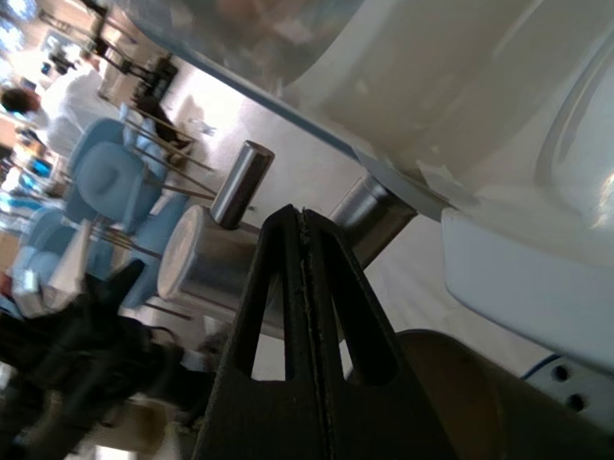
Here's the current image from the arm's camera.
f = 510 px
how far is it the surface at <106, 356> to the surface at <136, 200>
2.14 metres
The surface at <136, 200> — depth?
2.66 metres
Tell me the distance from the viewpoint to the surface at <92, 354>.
0.65 metres
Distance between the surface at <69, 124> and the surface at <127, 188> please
1.33 metres
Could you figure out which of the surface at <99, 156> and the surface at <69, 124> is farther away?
the surface at <69, 124>
